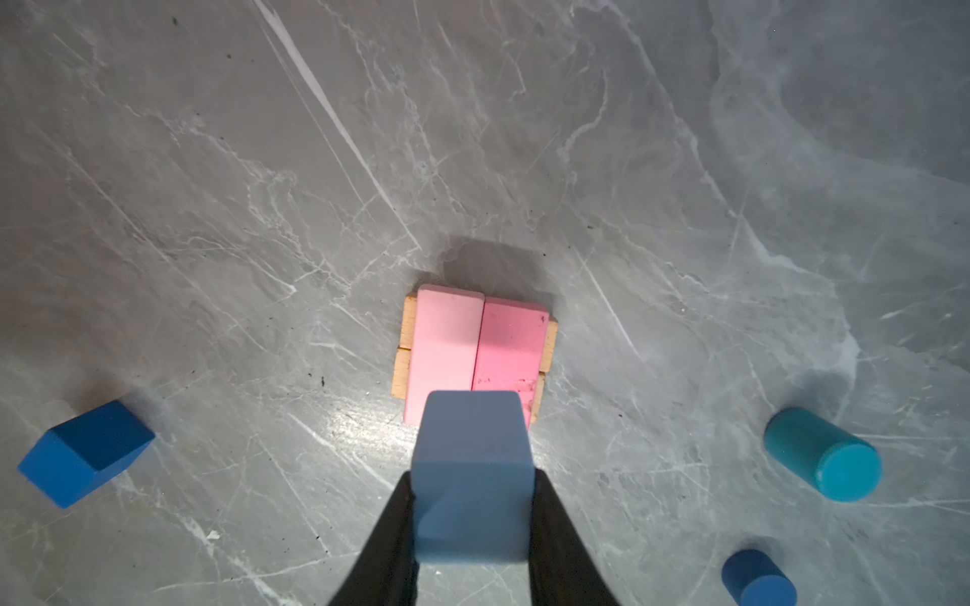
Prompt: Find the distance between the pink bar located at 449,308 and the camera. Measure in inches. Format: JSON
Response: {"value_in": 5.9}

Prompt: need width of the light-blue cube located at 473,470
Measure in inches. Format: JSON
Response: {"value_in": 1.2}

